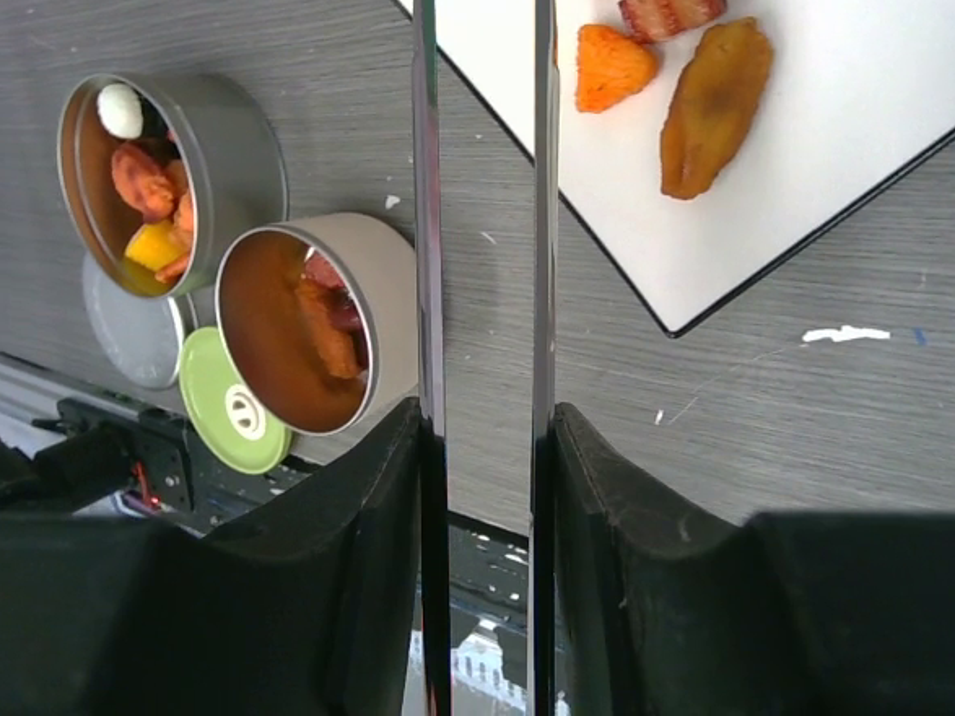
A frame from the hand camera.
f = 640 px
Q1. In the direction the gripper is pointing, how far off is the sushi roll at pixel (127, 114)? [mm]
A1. 261

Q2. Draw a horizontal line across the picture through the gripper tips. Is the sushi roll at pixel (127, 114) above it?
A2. yep

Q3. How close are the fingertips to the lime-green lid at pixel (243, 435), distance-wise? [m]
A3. 0.38

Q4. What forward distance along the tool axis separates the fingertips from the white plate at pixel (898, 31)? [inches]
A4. 5

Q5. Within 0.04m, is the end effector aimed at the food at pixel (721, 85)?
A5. nope

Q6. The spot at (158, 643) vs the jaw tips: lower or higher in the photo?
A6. lower

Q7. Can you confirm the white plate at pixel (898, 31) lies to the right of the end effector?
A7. yep

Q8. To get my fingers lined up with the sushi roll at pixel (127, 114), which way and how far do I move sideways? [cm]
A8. 22 left

